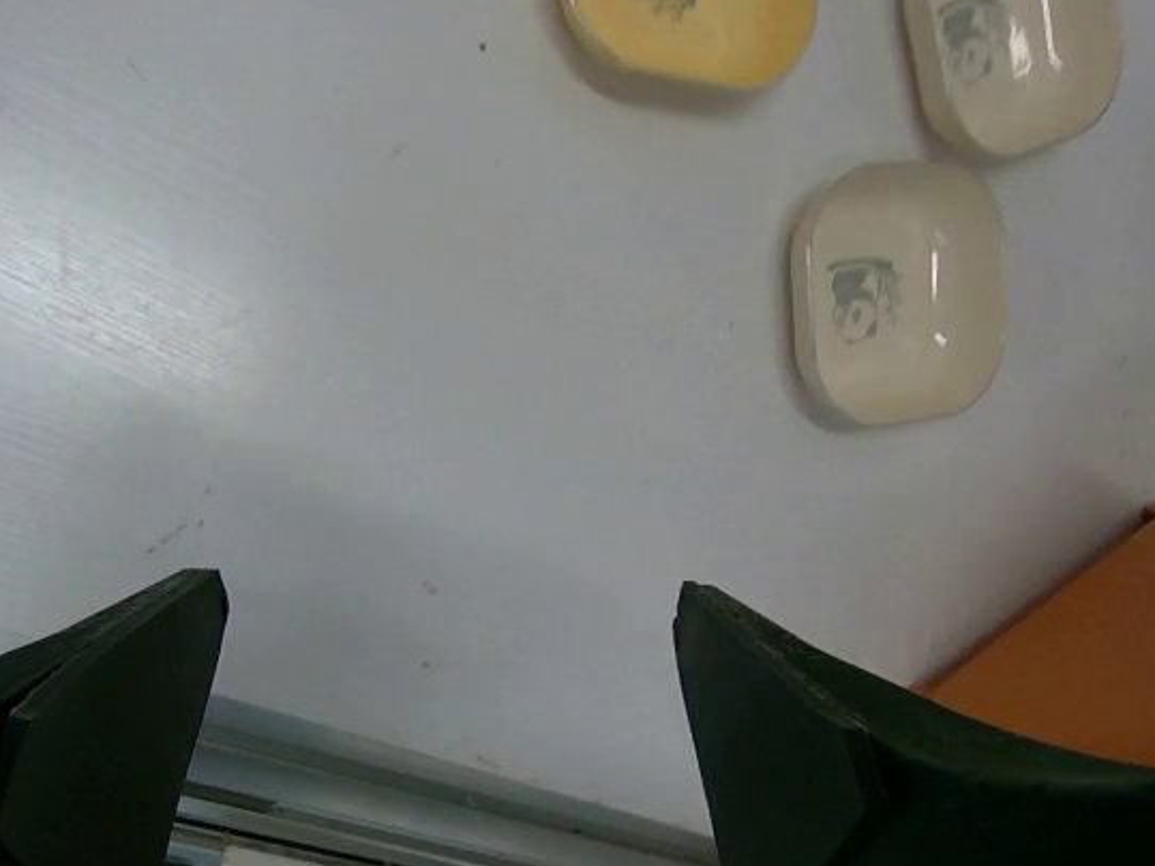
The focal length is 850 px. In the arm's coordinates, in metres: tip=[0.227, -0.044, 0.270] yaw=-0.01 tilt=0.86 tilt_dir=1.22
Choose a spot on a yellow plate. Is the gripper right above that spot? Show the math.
Yellow plate: pixel (688, 18)
Spot straight below the gripper: (260, 488)
Error right in the picture ≈ 0.219 m
Error up in the picture ≈ 0.244 m
Picture right, in the arm's axes = (cos(yaw), sin(yaw)) = (cos(-0.01), sin(-0.01)) = (1.000, -0.010)
Picture up, in the arm's axes = (-sin(yaw), cos(yaw)) = (0.010, 1.000)
Move = error right × picture right + error up × picture up = 0.219 × (1.000, -0.010) + 0.244 × (0.010, 1.000) = (0.221, 0.242) m
Goal = tip + move = (0.227, -0.044) + (0.221, 0.242) = (0.448, 0.198) m
Distance to move = √(0.221² + 0.242²) = 0.328 m
Lined up (within 0.02 m)? 0.328 ≥ 0.02, so no
